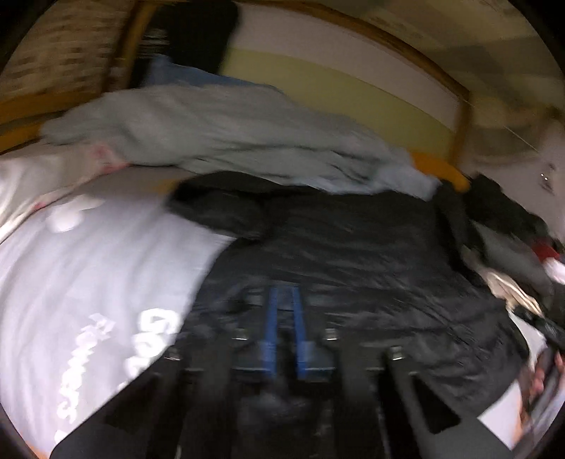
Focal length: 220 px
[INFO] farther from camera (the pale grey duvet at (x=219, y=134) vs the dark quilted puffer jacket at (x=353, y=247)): The pale grey duvet
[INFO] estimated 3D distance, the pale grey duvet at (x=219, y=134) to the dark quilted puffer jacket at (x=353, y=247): 452 millimetres
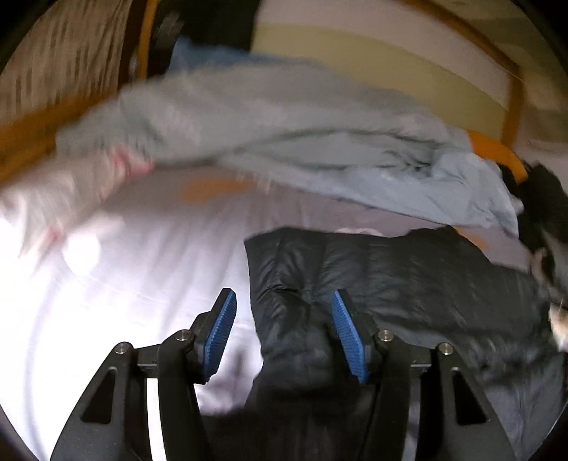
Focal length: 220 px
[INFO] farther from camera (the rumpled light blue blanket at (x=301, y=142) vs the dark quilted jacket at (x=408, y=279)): The rumpled light blue blanket
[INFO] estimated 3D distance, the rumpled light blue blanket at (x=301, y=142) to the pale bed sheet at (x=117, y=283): 463 millimetres
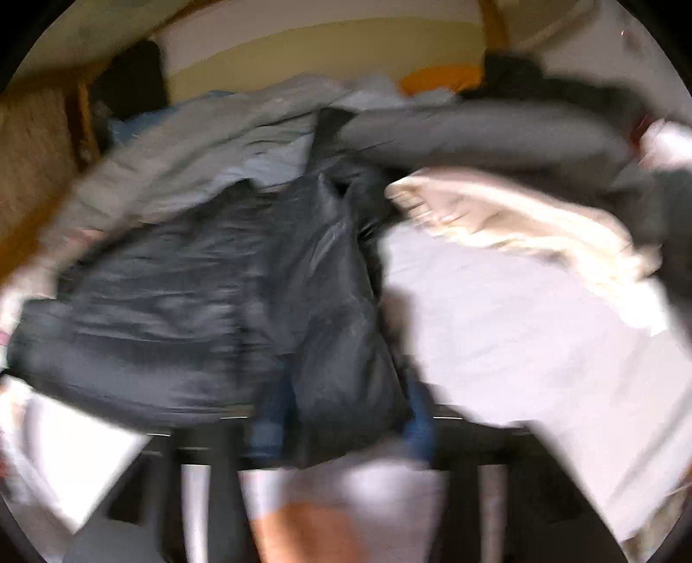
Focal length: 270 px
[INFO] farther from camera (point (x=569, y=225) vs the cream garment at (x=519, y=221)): The cream garment at (x=519, y=221)
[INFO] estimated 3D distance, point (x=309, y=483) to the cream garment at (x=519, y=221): 252 millimetres
